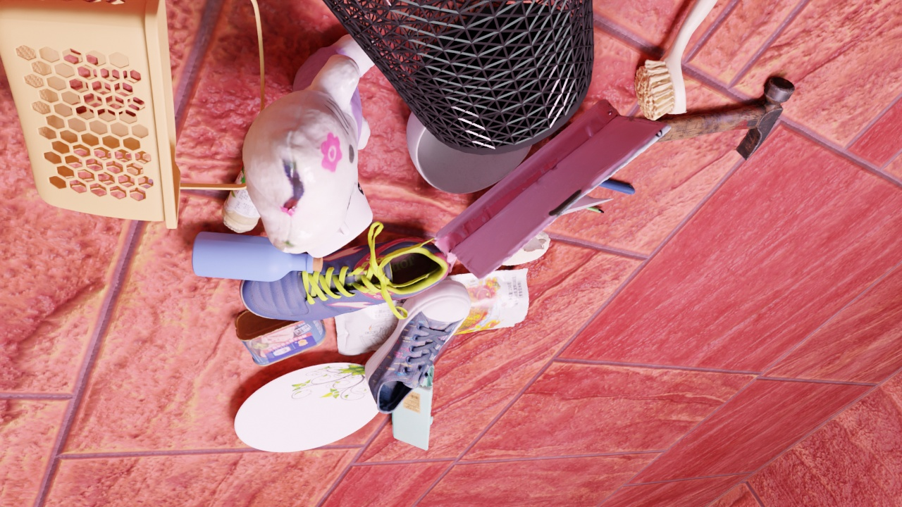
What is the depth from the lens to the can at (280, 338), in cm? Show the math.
Opposite edges: (235, 325), (325, 337)
Actual size across the view ≈ 11.4 cm
Size in the image = √((325 - 235)² + (337 - 325)²) = 91 px
Focal length ≈ 650 px
Depth = focal length · actual size / size in the image = 650 · 11.4 / 91 = 81.4 cm
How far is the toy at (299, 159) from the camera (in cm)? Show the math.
Opposite edges: (329, 45), (329, 253)
Actual size across the view ≈ 17.4 cm
Size in the image = 253 - 45 = 208 px
Depth = focal length · actual size / size in the image = 650 · 17.4 / 208 = 54.4 cm
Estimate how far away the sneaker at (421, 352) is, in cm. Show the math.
Opposite edges: (463, 285), (379, 411)
Actual size across the view ≈ 20.3 cm
Size in the image = √((463 - 379)² + (411 - 285)²) = 151 px
Depth = focal length · actual size / size in the image = 650 · 20.3 / 151 = 87.4 cm
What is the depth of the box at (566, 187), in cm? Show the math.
Opposite edges: (472, 273), (661, 122)
Actual size across the view ≈ 24.8 cm
Size in the image = √((661 - 472)² + (273 - 122)²) = 242 px
Depth = focal length · actual size / size in the image = 650 · 24.8 / 242 = 66.6 cm
